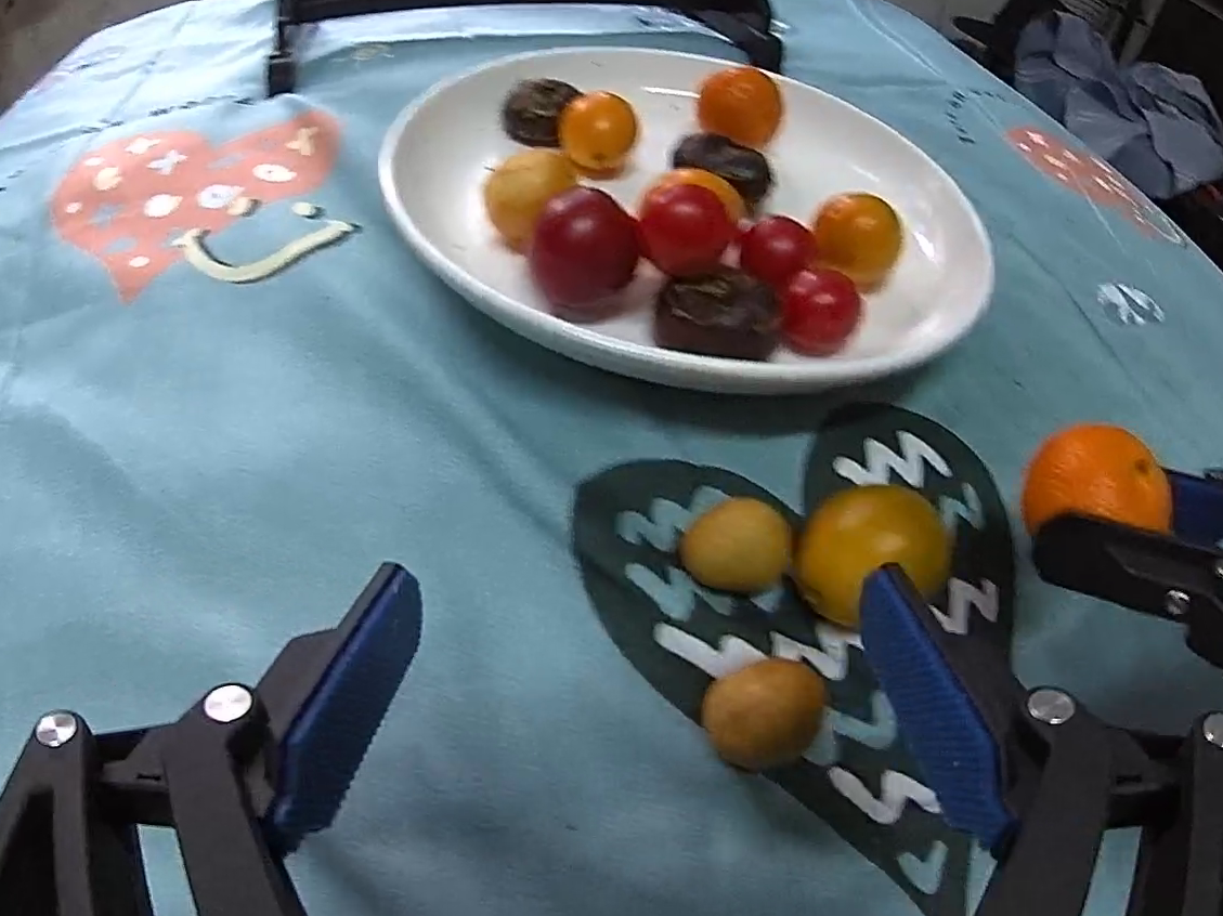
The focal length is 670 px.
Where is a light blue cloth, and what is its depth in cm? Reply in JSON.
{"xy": [569, 806], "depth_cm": 12.9}
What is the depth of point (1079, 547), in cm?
12.2
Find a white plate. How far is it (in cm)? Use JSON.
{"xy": [442, 146], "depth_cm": 27.0}
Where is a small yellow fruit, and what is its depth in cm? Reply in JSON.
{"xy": [737, 547], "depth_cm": 16.3}
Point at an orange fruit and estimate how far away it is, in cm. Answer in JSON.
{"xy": [1092, 469], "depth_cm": 13.1}
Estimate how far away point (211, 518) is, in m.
0.156
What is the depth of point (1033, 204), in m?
0.350
